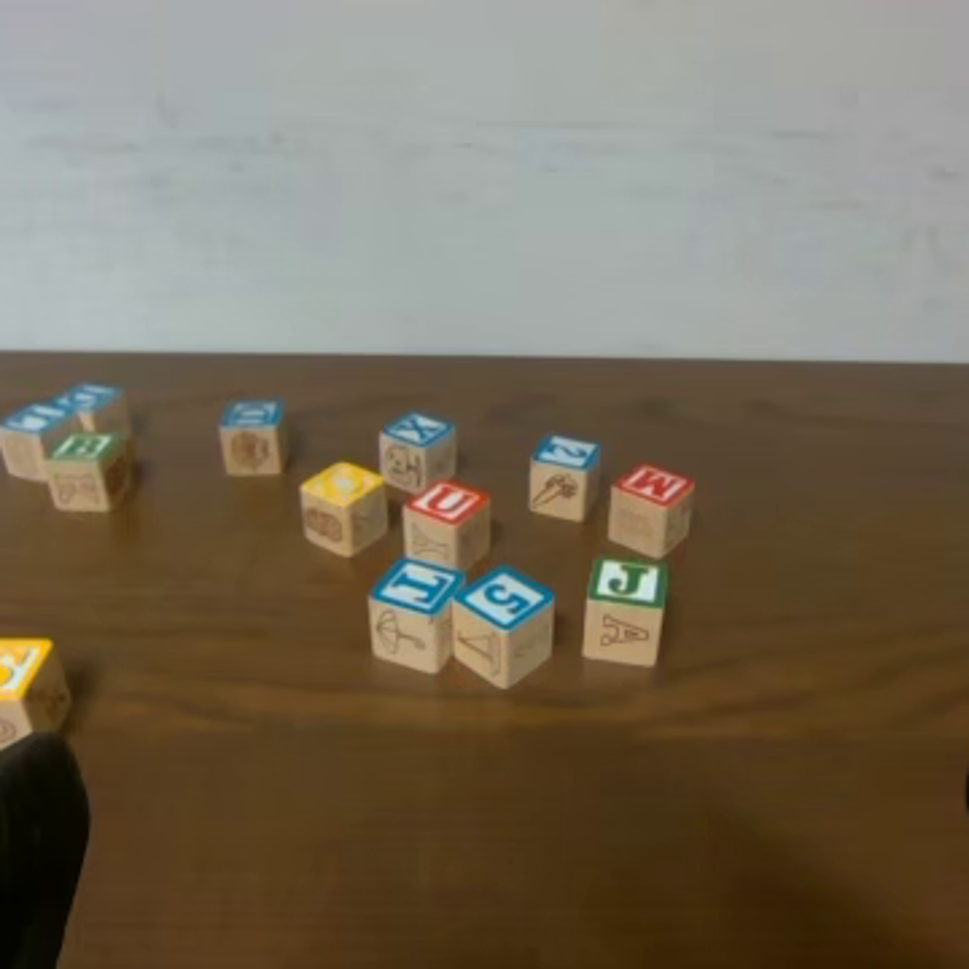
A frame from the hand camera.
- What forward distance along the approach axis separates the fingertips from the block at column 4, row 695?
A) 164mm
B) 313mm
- A
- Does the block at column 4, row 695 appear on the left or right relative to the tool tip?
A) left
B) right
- A
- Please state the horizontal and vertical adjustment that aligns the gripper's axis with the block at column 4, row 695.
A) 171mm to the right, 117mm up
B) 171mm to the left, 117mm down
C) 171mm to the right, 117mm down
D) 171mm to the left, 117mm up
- B
